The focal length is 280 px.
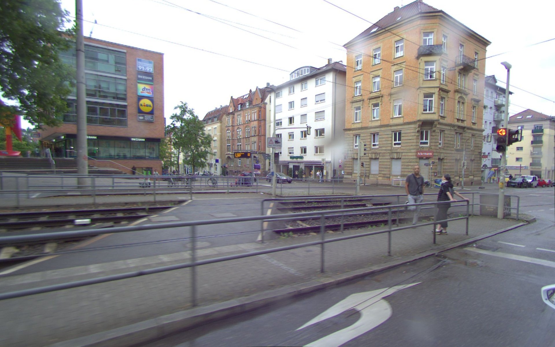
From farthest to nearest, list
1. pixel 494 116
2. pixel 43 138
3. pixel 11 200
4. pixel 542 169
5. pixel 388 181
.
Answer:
pixel 542 169, pixel 494 116, pixel 43 138, pixel 388 181, pixel 11 200

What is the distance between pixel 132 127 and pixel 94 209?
32429 millimetres

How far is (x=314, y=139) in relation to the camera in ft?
159

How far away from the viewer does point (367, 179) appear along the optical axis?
39.7 m

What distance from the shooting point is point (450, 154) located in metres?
36.7

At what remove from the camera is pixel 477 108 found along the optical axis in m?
41.0

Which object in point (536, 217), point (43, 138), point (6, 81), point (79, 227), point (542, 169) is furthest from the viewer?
point (542, 169)

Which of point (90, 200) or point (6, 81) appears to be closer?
point (90, 200)

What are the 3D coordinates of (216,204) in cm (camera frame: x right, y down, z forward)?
(-244, 107, 1093)

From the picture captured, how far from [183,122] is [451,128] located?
1590 inches

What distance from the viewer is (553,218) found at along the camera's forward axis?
10.8m

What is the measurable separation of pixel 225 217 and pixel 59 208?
16.7 ft

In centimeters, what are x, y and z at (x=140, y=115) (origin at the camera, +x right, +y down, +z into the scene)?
(-1861, -769, 3800)

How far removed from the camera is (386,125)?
37.2m

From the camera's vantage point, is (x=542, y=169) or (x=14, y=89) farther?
(x=542, y=169)

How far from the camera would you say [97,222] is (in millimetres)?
7453

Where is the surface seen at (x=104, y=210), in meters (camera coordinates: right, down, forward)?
(-5.78, 1.11, 9.37)

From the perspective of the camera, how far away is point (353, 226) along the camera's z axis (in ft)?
29.3

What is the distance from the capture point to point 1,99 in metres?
17.2

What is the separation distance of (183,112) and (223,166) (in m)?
32.0

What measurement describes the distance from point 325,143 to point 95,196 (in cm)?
3824

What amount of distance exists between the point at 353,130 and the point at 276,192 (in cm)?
2949

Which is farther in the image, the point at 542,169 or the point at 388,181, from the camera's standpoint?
the point at 542,169
